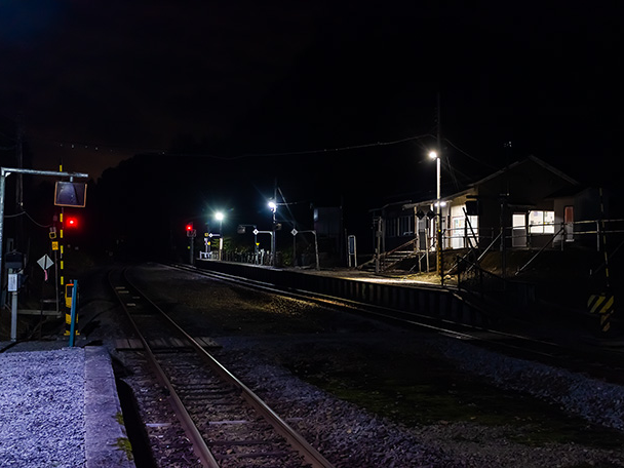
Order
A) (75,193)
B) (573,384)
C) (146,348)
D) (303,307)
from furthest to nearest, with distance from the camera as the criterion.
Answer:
(303,307)
(75,193)
(146,348)
(573,384)

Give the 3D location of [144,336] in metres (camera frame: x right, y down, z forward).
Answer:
(-3.92, 2.39, 15.52)

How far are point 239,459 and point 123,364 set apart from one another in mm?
5952

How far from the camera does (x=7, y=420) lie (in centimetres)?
730

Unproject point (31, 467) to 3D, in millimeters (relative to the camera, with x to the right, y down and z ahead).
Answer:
(-2349, 1955, 5568)

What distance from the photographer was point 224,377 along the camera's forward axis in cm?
1017

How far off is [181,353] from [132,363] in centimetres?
132

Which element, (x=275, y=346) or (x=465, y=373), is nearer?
(x=465, y=373)

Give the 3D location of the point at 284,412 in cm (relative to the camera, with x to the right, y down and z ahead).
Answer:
(-34, 223, 828)

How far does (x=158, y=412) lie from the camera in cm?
827

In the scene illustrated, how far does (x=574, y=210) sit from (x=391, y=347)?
23356 millimetres

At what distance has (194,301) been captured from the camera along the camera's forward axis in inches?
998

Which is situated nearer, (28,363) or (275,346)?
(28,363)

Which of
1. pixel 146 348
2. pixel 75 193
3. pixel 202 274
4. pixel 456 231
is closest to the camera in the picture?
pixel 146 348

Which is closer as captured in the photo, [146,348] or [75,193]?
[146,348]

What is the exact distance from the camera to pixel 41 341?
46.8 ft

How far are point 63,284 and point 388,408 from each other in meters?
12.9

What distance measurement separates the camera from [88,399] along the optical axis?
26.1 feet

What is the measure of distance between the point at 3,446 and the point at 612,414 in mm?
6981

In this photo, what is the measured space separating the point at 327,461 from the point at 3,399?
465cm

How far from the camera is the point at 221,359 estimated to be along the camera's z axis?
40.4ft

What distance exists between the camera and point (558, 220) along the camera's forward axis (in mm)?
35235

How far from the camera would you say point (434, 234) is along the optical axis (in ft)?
114
